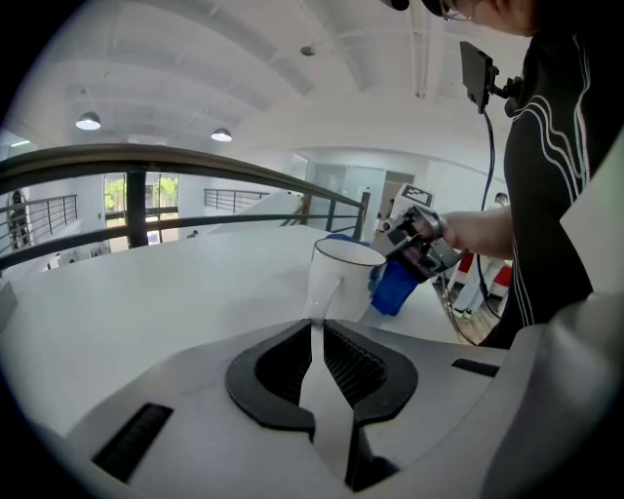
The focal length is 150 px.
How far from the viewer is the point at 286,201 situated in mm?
3080

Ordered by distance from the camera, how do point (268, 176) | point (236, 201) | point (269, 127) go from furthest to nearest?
1. point (236, 201)
2. point (269, 127)
3. point (268, 176)

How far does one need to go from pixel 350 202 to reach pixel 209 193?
6.29 meters

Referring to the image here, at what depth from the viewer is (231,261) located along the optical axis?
295mm

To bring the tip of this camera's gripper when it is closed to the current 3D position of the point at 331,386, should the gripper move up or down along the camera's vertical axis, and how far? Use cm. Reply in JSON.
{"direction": "down", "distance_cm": 8.2}

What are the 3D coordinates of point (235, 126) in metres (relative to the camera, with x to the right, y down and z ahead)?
(-2.826, -4.320, 3.872)

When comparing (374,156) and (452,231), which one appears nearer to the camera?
(452,231)

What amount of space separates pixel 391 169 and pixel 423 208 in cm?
498.4

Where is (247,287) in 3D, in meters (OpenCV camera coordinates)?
(-0.115, 0.064, 0.227)

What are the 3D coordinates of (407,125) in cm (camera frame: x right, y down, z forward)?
(179.0, -246.1, 211.6)

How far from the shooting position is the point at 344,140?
9.091 feet

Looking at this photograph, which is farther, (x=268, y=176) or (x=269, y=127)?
(x=269, y=127)

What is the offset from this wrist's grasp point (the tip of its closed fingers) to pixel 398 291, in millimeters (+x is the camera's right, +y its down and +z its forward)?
(108, 7, 79)

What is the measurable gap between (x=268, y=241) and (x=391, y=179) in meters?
5.09

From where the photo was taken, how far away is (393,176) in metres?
4.17

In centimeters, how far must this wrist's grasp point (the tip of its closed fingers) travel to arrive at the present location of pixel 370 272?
7.1

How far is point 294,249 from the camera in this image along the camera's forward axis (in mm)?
445

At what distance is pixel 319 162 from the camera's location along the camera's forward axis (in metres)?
4.80

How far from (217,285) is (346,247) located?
21.7 centimetres

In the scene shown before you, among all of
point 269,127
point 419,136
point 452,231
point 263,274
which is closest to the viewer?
point 452,231

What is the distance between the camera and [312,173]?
5011 millimetres

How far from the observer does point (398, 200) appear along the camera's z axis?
22.7 centimetres

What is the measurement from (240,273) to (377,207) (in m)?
4.98

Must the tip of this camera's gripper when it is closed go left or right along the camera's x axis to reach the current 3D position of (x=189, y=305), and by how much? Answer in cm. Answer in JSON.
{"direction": "left", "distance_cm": 18.2}

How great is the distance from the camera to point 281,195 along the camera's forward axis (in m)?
2.95

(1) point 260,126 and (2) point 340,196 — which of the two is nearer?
(2) point 340,196

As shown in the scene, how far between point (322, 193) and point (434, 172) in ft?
9.86
